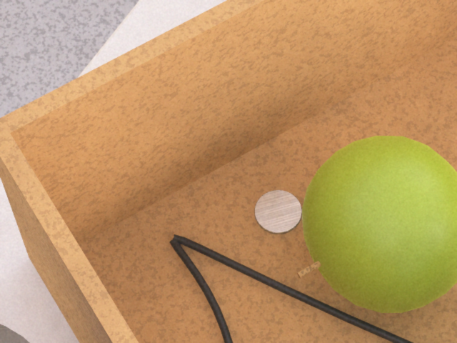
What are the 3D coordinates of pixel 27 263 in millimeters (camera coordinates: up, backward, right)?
(-41, -655, -89)

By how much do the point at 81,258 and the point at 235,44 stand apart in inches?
4.61

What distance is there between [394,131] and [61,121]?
182mm

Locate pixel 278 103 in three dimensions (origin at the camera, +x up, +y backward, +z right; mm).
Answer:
(30, -651, 22)

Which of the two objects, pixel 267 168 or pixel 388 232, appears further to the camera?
pixel 267 168

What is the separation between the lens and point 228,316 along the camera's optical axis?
638 millimetres

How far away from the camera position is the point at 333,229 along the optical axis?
589 mm

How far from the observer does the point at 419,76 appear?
0.690 m

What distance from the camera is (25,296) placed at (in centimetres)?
64.8

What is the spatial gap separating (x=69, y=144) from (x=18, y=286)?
98mm

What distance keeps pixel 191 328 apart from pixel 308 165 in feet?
0.310

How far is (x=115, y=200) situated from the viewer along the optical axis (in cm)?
64.0

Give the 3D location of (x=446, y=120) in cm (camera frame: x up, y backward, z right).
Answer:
(2.4, -67.9, 10.1)

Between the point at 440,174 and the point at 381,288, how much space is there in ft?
0.170

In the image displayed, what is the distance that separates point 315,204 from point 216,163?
3.15 inches

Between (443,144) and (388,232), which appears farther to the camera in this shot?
(443,144)

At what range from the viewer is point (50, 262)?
573 millimetres

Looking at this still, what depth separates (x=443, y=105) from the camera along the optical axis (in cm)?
68.3

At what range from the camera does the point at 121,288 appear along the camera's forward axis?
0.645m

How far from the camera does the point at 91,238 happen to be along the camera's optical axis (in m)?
0.656
